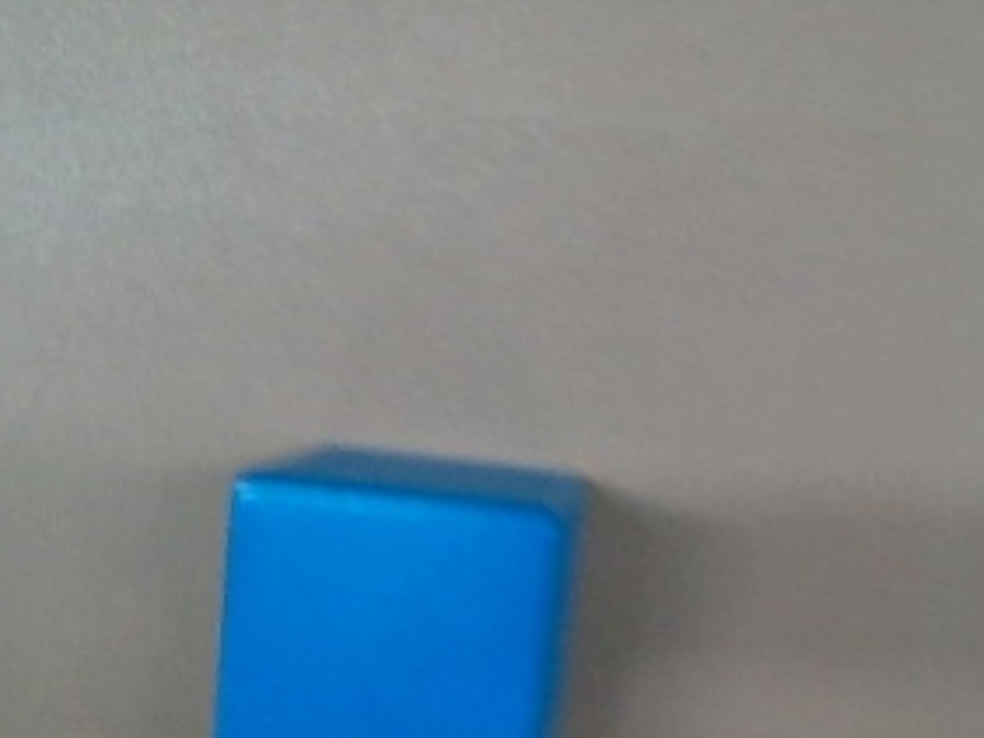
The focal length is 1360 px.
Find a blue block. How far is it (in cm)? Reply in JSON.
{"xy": [397, 606], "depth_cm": 20.5}
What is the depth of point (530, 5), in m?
0.241
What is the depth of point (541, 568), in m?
0.204
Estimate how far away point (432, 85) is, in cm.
24.4
